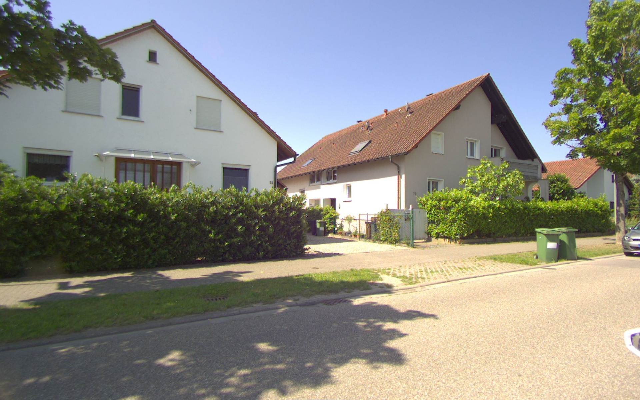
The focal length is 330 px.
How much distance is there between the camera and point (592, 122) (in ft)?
56.3

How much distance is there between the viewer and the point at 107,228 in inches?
324

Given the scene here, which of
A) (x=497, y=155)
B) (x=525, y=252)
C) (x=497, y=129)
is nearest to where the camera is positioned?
(x=525, y=252)

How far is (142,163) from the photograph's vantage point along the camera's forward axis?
14.3 metres

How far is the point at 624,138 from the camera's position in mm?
14009

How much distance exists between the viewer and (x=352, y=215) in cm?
1862

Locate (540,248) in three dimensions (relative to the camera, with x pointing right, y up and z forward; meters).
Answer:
(7.34, -1.50, 11.07)

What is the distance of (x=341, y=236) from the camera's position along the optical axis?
17.4 metres

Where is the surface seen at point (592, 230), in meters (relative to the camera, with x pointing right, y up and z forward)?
(18.97, -1.93, 23.05)

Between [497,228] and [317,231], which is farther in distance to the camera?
[317,231]

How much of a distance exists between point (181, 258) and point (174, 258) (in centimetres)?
19

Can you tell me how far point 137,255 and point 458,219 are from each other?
1330cm

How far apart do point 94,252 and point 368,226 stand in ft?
38.6

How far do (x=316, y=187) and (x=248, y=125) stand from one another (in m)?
12.4

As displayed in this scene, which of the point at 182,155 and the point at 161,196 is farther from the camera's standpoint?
the point at 182,155

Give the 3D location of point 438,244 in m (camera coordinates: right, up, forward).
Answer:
(5.08, -1.74, 14.32)

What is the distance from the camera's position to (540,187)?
77.8ft

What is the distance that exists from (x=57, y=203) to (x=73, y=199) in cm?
34

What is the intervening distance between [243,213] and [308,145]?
89.9 feet

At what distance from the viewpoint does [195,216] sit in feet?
30.7

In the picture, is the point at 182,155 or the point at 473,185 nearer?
the point at 182,155

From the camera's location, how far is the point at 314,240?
50.3 feet

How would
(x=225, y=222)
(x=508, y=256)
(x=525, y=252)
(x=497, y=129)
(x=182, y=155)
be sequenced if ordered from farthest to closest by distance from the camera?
(x=497, y=129) > (x=182, y=155) > (x=525, y=252) > (x=508, y=256) > (x=225, y=222)
